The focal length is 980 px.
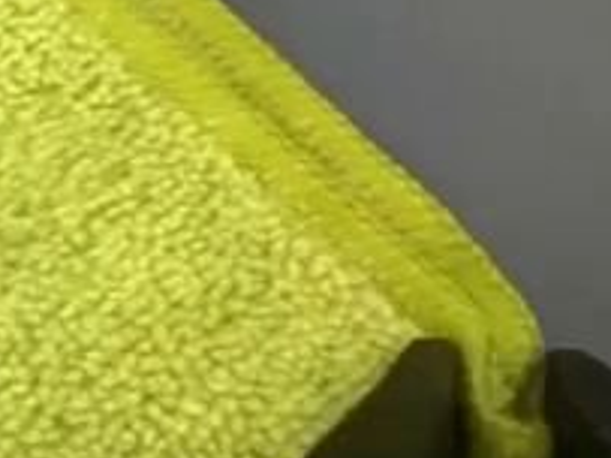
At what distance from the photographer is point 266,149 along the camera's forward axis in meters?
0.115

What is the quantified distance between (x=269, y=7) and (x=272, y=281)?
0.031 m

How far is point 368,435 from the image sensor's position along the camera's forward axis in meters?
0.082

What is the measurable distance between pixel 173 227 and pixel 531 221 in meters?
0.041

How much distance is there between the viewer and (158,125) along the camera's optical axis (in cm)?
11.8

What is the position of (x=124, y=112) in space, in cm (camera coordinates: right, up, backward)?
(-2.1, 1.4, -11.9)

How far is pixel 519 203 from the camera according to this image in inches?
4.14

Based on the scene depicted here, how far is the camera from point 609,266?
103 millimetres

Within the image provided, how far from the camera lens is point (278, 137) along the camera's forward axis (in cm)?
11.4

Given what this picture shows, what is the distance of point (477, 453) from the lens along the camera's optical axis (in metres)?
0.101

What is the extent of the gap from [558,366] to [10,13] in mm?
77

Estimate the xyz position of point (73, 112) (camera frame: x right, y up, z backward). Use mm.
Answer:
(-27, 14, -119)

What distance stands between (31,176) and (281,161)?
0.030m

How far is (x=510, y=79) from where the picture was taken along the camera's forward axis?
108 mm

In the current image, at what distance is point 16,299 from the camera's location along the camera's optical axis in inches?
4.59

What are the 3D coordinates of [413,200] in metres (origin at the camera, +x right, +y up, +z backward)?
(0.012, 0.003, -0.108)

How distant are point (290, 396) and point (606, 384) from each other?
3.5 centimetres
